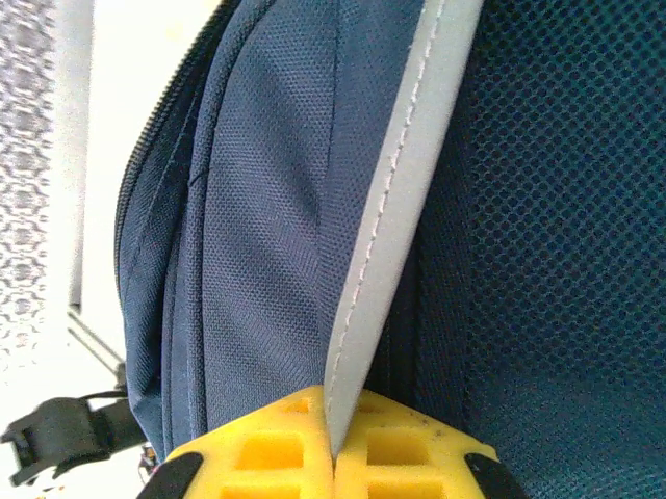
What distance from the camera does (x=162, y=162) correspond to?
0.115m

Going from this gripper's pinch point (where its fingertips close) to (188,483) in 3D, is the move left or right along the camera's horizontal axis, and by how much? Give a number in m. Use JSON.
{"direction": "left", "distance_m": 0.021}

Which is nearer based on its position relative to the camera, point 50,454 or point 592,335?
point 592,335

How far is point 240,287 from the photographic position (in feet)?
0.351

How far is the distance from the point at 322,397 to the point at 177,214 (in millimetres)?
71

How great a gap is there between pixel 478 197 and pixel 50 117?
75.5cm

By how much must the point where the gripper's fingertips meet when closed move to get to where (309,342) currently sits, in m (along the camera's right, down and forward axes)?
(-0.006, -0.015, 0.003)

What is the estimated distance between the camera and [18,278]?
0.654 m

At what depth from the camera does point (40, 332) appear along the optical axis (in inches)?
27.47

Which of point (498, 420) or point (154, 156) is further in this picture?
point (154, 156)

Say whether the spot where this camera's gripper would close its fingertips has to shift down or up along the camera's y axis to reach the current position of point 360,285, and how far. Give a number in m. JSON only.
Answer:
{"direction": "up", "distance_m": 0.030}

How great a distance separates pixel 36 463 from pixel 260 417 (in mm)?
472

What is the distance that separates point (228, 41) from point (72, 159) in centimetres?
70.6

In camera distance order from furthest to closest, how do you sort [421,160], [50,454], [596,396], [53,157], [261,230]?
[53,157]
[50,454]
[261,230]
[596,396]
[421,160]

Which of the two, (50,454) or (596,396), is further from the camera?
(50,454)

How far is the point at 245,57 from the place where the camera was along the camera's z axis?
0.102 meters

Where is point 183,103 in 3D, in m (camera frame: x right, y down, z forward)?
(-0.041, -0.041, 0.110)

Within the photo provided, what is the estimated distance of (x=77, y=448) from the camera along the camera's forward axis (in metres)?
0.423

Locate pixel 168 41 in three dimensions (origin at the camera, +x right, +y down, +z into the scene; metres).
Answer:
(-0.193, -0.249, 0.475)

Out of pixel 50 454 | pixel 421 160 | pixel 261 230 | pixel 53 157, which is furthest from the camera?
pixel 53 157

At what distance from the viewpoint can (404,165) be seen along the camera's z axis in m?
0.063

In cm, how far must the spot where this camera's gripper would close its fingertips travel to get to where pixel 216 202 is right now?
6.1

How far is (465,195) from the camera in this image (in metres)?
0.083

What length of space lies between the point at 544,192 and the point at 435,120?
3.3 centimetres

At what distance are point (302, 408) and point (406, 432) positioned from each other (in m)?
0.021

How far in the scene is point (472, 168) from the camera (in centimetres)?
8.2

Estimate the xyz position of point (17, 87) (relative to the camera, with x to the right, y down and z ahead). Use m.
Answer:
(-0.467, -0.245, 0.598)
